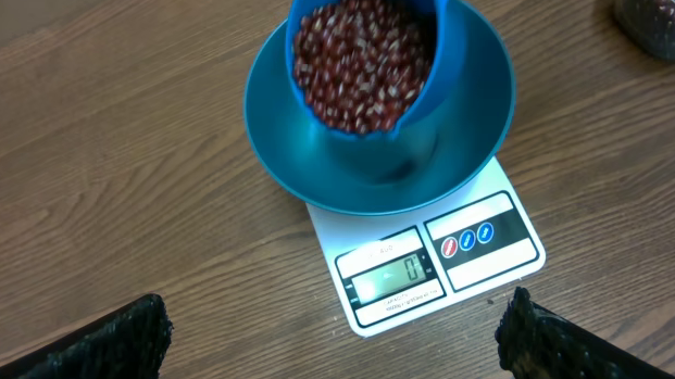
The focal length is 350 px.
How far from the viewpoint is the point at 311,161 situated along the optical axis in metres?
0.277

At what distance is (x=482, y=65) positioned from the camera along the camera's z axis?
0.233m

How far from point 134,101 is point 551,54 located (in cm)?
42.2

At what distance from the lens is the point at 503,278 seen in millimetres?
253

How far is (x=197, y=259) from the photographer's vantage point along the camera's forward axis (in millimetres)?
311

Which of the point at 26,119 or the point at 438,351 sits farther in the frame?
the point at 26,119

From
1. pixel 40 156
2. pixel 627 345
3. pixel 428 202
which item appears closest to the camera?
pixel 428 202

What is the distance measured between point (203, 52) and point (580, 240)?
0.403 meters

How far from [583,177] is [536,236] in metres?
0.072

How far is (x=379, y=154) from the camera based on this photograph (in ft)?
0.918

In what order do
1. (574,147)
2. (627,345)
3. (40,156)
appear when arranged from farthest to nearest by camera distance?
(40,156) → (574,147) → (627,345)

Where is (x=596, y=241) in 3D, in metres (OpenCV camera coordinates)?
(0.197, 0.040, 0.264)

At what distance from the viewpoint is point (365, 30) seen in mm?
171

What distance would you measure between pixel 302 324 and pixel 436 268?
0.113 meters

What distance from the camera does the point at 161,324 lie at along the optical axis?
9.4 centimetres

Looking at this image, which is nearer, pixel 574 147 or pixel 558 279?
pixel 558 279

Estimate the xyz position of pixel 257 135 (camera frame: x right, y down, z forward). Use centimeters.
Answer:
(-5.2, -3.5, 23.1)

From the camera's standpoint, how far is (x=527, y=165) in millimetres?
290

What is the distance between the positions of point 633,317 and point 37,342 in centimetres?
47.9

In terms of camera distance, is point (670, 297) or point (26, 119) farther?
point (26, 119)

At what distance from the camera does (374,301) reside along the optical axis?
0.260 metres

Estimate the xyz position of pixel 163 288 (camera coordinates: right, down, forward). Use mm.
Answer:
(-151, 86, 307)

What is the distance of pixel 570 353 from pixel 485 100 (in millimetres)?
194
